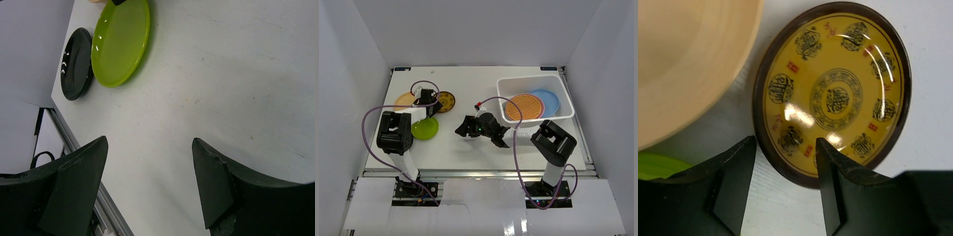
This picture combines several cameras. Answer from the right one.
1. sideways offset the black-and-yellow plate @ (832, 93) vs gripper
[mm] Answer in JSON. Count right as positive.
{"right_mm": 40}
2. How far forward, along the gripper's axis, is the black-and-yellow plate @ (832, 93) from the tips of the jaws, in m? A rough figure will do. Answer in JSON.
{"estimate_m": 0.04}
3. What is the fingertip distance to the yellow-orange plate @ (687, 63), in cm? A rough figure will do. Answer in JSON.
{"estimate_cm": 8}
